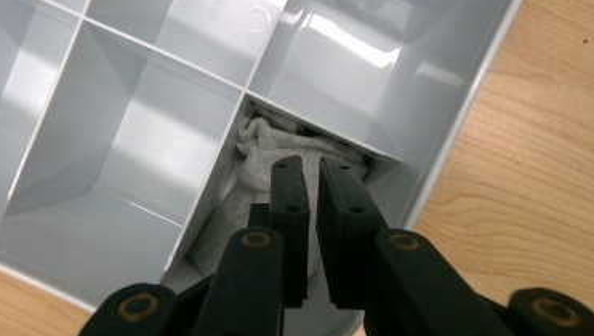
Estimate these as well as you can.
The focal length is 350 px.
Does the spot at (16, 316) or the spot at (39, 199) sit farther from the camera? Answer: As for the spot at (16, 316) and the spot at (39, 199), the farther away is the spot at (16, 316).
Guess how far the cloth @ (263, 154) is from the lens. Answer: The cloth @ (263, 154) appears at a camera distance of 0.13 meters.
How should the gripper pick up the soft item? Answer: Pinch a fold of it gently and lift it straight up so it does not catch on the sides.
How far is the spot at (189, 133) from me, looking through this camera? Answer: Along the camera's viewing axis, the spot at (189, 133) is 0.17 meters out.
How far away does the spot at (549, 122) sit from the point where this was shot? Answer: The spot at (549, 122) lies at roughly 0.18 meters from the camera.
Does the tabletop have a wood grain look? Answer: Yes, it does.
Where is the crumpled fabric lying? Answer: It is inside one compartment of the grey divided tray.
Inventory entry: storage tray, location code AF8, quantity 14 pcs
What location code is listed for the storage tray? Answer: AF8
